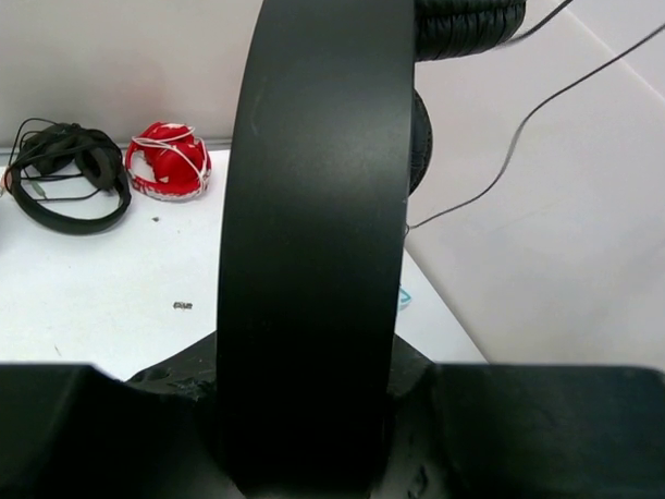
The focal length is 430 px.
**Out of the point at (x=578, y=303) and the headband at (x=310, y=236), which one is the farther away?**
point at (x=578, y=303)

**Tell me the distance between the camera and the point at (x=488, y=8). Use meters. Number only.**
0.100

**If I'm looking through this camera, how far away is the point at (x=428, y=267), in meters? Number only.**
1.007

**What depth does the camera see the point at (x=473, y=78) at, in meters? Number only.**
0.832

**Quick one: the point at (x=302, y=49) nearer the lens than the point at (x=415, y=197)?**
yes

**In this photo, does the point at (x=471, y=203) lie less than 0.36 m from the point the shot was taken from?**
no

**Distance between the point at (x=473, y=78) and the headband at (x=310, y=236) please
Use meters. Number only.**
0.884

